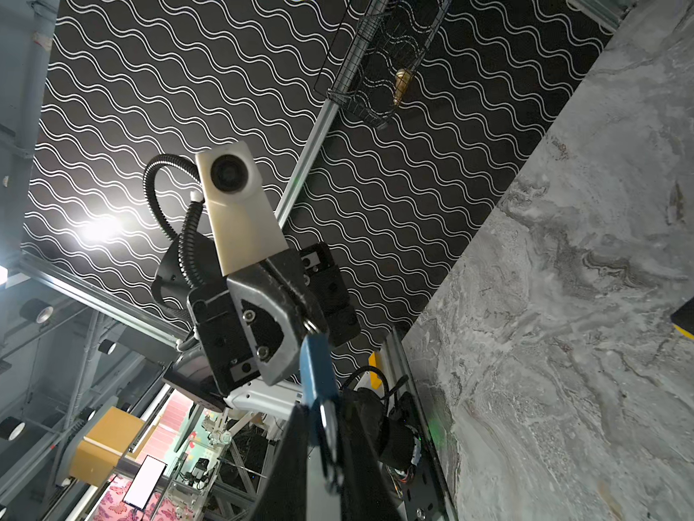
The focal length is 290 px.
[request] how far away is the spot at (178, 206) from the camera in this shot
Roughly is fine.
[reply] 65 centimeters.
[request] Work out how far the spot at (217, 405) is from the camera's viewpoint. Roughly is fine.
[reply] 46 centimeters.
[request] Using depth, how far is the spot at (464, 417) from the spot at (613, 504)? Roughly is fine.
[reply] 19 centimeters.
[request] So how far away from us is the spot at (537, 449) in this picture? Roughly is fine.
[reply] 34 centimeters.
